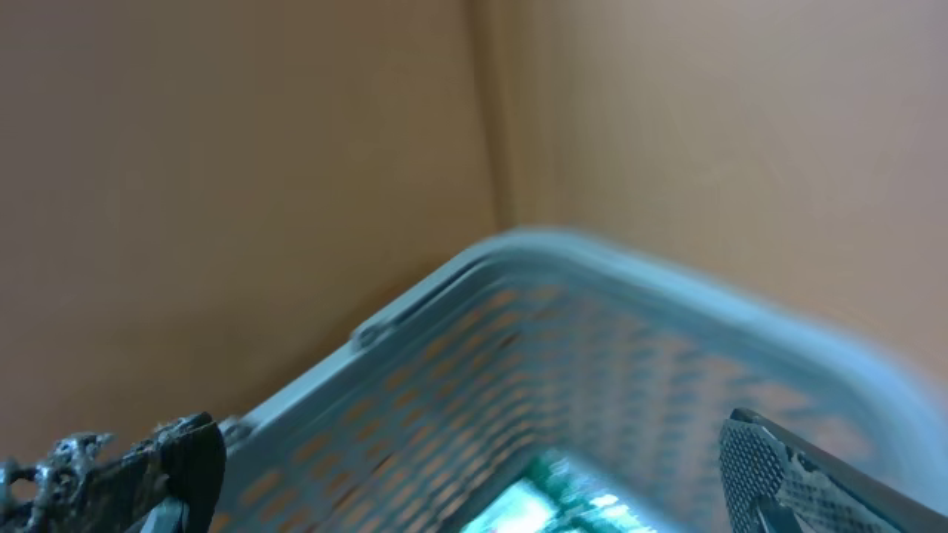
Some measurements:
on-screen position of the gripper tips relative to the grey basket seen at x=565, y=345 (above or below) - below
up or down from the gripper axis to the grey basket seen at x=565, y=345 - down
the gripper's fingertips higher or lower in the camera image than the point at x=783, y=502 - higher
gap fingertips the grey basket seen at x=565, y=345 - 309 millimeters
